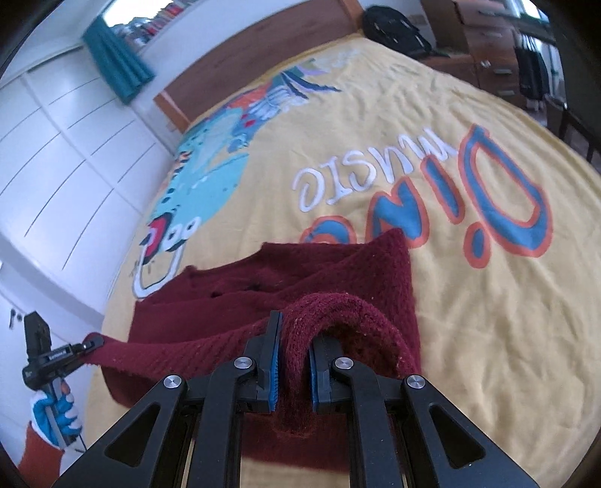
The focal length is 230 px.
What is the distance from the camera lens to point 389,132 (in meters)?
0.36

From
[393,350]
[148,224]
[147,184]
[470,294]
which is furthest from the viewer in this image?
[147,184]

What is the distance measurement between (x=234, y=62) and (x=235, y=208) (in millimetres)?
1312

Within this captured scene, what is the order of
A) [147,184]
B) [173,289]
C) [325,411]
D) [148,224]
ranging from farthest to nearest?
[147,184], [148,224], [173,289], [325,411]

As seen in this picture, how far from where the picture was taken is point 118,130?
111.0 centimetres

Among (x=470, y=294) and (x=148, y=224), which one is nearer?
(x=470, y=294)

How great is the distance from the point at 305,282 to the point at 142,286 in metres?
0.48

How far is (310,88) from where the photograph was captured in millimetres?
754

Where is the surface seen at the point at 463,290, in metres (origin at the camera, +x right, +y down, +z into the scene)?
(0.150, 0.031, 0.167)

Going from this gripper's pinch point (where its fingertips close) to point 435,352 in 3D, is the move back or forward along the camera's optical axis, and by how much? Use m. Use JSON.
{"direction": "forward", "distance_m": 0.025}

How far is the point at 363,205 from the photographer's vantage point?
28.2 centimetres

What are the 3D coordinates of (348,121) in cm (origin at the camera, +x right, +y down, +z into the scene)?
(11.8, -30.5, 45.1)

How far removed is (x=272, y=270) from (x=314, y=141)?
0.32 metres

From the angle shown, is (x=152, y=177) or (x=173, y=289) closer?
(x=173, y=289)

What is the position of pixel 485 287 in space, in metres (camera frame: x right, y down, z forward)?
(0.169, 0.028, 0.155)

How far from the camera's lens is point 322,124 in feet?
1.62

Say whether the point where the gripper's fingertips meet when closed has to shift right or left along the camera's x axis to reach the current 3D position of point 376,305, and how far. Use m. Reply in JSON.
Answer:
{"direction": "right", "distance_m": 0.064}

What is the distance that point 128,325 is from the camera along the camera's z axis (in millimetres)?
438

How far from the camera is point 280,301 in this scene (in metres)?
0.24

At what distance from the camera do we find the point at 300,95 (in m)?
0.76

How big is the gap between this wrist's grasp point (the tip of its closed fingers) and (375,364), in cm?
5.0

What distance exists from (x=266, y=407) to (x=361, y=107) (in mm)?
602

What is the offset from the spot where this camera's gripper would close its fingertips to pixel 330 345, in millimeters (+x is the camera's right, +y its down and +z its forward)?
(13, 1, -39)

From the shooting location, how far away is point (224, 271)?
0.33 metres

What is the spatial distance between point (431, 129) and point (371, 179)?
174 mm

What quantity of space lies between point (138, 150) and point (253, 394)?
189.5cm

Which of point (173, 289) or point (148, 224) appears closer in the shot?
point (173, 289)
